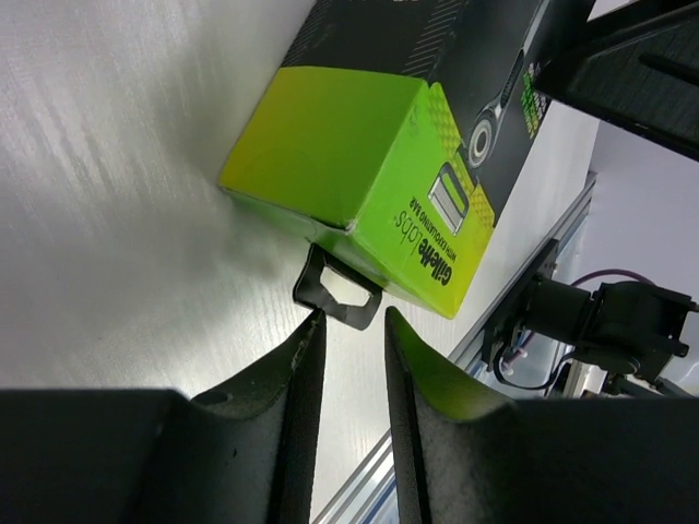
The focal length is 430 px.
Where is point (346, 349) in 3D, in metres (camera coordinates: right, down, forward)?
(-0.005, 0.045, 0.223)

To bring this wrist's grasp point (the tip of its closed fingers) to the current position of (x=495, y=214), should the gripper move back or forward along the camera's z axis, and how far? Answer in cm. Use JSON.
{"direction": "forward", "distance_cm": 3.1}

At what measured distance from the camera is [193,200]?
0.420 feet

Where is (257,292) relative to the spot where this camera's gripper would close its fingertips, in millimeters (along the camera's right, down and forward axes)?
(-35, -8, 11)

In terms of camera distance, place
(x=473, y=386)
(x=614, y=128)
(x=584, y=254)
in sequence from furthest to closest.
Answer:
(x=584, y=254)
(x=614, y=128)
(x=473, y=386)

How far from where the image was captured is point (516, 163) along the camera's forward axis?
0.593 feet

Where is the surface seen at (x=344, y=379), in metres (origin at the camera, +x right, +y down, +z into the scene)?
(-0.006, 0.063, 0.232)

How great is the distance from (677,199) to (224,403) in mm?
748

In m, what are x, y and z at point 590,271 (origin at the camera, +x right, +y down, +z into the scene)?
(0.416, 0.013, 0.753)

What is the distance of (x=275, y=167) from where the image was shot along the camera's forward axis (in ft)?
0.396

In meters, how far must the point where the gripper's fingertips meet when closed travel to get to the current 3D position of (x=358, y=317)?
0.016

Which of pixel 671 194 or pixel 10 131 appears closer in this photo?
pixel 10 131

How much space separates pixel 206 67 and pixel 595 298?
44.6 centimetres

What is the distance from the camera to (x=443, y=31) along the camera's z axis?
111 mm

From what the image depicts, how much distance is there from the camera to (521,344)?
20.60 inches

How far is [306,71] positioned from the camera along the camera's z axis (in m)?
0.128

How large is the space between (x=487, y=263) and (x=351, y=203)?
28.5 cm

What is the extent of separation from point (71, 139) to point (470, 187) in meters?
0.120

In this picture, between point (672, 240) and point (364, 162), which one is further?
point (672, 240)

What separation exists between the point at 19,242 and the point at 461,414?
102 mm

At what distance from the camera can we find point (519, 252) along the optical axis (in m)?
0.440

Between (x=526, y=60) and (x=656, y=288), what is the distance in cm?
35.1

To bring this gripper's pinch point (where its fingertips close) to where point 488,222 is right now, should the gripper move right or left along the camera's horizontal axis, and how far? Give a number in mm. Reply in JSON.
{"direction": "right", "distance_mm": 57}

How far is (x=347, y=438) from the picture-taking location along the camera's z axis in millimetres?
256

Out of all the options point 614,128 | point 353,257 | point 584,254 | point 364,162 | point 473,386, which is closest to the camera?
point 473,386

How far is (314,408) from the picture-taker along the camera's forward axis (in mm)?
112

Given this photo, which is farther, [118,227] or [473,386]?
[118,227]
